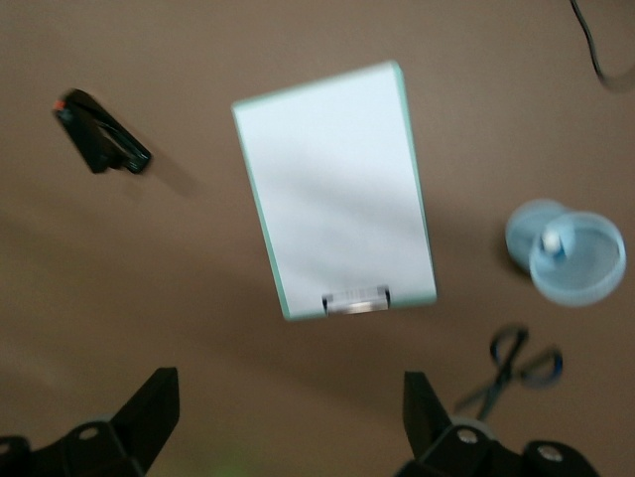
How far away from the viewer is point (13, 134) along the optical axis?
57.5 cm

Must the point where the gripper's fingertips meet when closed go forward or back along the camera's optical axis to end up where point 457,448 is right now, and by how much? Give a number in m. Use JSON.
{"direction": "back", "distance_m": 0.065}

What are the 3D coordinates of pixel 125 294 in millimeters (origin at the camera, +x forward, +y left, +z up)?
(608, 310, -87)

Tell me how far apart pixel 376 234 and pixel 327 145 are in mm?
134

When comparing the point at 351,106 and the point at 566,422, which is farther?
the point at 566,422

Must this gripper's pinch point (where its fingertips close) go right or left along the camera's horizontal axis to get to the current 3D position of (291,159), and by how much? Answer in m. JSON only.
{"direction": "left", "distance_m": 0.028}

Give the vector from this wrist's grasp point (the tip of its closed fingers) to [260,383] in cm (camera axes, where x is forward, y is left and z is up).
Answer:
(44.1, 8.3, -16.6)

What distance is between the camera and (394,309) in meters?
0.541

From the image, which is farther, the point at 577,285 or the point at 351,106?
the point at 351,106

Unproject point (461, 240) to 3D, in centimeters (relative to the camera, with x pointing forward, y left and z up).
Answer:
(50.3, -18.6, -0.1)

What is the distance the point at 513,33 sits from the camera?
44.0 cm

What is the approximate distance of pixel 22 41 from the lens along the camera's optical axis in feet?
1.767

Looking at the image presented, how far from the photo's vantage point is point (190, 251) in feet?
1.877

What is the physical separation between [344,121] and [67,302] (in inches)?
21.04

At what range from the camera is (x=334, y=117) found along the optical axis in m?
0.493

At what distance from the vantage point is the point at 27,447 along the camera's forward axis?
0.333ft

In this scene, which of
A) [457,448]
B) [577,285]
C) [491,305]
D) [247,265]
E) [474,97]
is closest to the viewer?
[457,448]

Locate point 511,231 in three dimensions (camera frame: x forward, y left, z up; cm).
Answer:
(47.4, -23.8, 1.1)

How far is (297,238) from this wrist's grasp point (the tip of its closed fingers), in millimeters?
380

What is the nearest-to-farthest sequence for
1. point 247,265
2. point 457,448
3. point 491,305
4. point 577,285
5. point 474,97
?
point 457,448 → point 577,285 → point 474,97 → point 491,305 → point 247,265

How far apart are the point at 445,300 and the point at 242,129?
0.361 meters

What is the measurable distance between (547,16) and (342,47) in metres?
0.234

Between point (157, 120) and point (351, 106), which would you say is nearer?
point (351, 106)

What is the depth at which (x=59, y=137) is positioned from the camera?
0.564 m

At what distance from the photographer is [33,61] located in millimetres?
543

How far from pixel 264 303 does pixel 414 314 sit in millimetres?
217

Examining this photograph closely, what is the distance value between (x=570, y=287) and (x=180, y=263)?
51.5 centimetres
